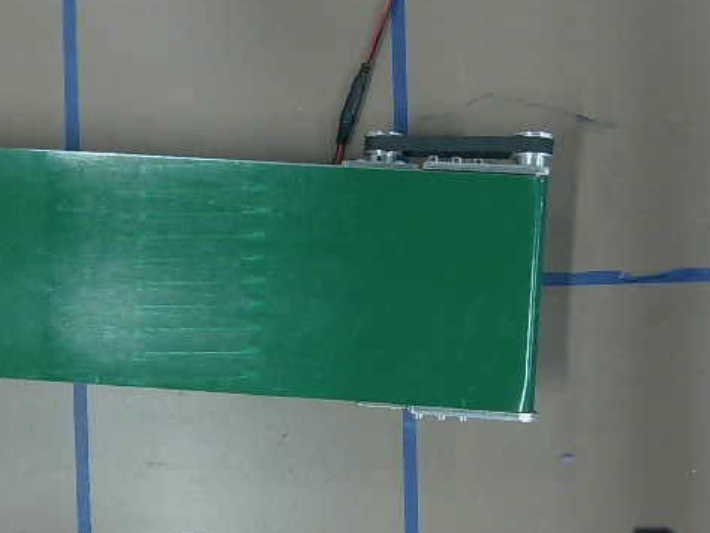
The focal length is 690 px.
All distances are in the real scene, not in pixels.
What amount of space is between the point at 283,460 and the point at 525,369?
7.76 inches

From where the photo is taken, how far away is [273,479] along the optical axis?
51.5 centimetres

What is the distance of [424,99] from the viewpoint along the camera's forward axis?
510 millimetres

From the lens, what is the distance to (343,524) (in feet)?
1.68

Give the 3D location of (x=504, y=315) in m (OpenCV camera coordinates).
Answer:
(0.094, 0.031, 0.435)

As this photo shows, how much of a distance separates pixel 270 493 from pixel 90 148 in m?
0.29

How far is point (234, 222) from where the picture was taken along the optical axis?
44.5 centimetres

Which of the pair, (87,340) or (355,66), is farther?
(355,66)

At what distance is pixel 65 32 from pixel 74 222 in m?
0.17

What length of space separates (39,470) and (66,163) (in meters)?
0.24

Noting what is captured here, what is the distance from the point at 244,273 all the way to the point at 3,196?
0.17 meters

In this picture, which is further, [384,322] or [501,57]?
[501,57]

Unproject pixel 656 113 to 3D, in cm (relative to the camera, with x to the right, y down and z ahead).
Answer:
(22.0, -11.2, 50.2)

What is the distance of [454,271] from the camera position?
0.44 meters

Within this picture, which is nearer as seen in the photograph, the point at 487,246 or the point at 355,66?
the point at 487,246

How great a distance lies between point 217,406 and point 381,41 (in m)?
0.30

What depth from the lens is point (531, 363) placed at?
0.43 metres

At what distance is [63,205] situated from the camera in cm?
45.1

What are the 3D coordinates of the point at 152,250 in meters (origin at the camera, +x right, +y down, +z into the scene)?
(-0.130, -0.010, 0.448)

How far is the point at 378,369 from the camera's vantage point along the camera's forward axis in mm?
438

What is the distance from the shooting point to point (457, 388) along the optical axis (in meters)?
0.43
